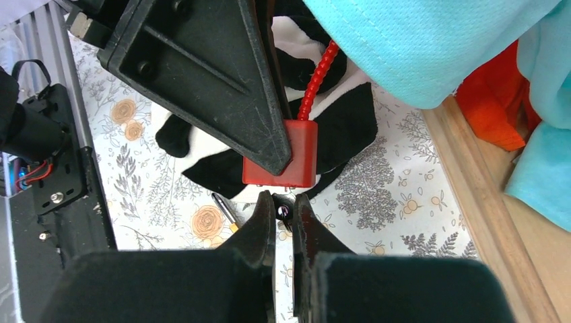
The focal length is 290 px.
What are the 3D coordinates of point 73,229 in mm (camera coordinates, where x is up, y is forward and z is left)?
(-82, 363, 271)

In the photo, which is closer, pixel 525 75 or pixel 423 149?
pixel 525 75

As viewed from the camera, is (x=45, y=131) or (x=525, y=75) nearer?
(x=525, y=75)

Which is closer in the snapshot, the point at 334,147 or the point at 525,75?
the point at 525,75

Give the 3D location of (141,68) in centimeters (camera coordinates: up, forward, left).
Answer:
(4.1, 12.2, 6.2)

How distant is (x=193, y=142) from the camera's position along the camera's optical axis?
1.017 feet

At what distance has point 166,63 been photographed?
0.128 metres

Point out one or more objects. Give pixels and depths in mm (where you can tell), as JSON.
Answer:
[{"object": "key", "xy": [283, 212]}, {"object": "red ribbed cable", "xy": [315, 77]}, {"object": "red lock", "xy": [299, 158], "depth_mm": 130}]

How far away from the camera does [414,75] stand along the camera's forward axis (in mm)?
111

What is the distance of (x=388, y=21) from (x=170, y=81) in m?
0.093

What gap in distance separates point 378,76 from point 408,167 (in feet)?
0.745

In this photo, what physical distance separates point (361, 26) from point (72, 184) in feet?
1.367

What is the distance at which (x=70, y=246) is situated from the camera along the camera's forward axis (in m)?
0.356

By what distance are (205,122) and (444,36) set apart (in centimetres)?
9.9

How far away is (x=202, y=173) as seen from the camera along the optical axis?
315 mm

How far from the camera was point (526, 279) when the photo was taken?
0.730 feet

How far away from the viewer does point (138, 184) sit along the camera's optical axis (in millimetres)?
370

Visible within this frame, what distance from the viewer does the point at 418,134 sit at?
0.327 metres
